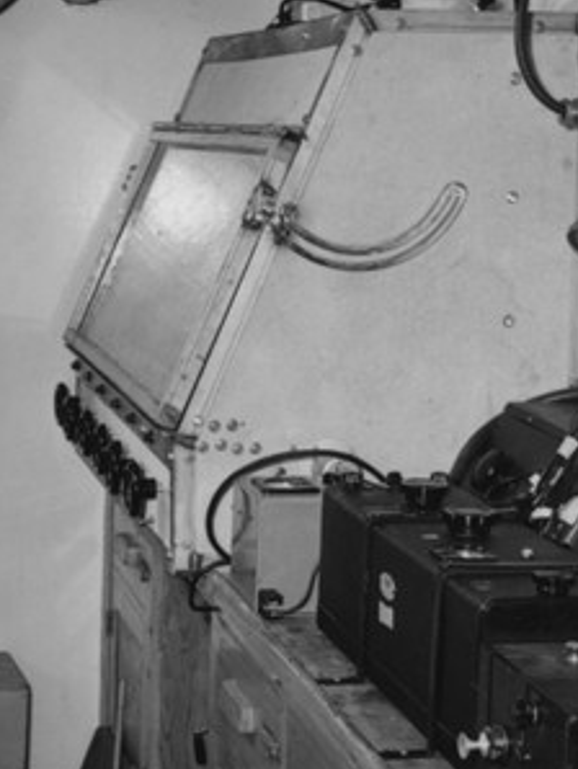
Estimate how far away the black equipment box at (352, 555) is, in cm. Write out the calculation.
Edge pixels: (444, 477), (349, 661)
Physical size ≈ 29.8 cm
Apparent size = √((444 - 349)² + (661 - 477)²) = 207 px
Focal length ≈ 1690 px
Distance from the camera = focal length × physical size / apparent size = 1690 × 29.8 / 207 = 243.3 cm
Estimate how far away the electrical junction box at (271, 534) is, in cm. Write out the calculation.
Edge pixels: (288, 474), (284, 610)
Physical size ≈ 21.4 cm
Apparent size = √((288 - 284)² + (610 - 474)²) = 136 px
Distance from the camera = focal length × physical size / apparent size = 1690 × 21.4 / 136 = 265.9 cm
